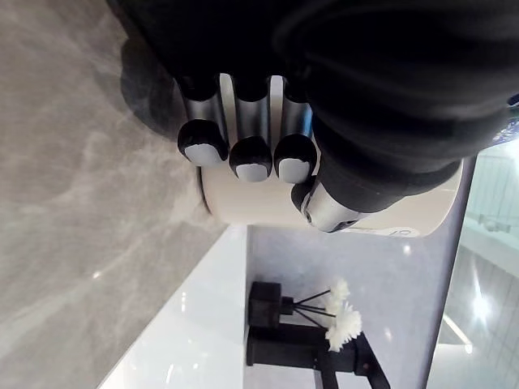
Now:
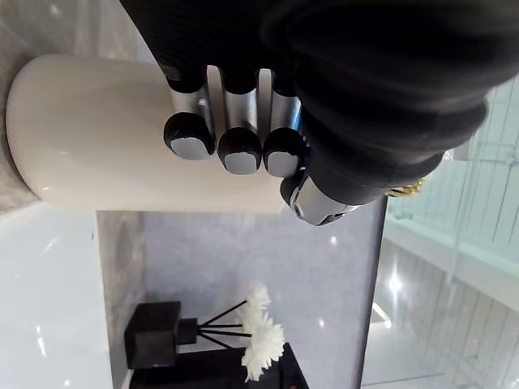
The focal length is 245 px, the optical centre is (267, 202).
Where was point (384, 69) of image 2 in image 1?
on the gripper
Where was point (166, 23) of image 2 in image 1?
on the gripper
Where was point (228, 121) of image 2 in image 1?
on the gripper
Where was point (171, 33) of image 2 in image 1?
on the gripper
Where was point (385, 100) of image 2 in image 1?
on the gripper
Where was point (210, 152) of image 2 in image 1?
on the gripper
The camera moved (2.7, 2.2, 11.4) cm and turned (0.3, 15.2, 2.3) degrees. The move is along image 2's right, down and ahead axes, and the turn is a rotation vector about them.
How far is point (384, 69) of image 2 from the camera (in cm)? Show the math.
Same point in image 1: it moves with the camera, so can't triangulate
Depth by eye ≈ 4.8 cm
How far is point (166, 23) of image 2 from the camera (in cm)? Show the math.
Same point in image 1: it moves with the camera, so can't triangulate
Depth by eye ≈ 6.8 cm
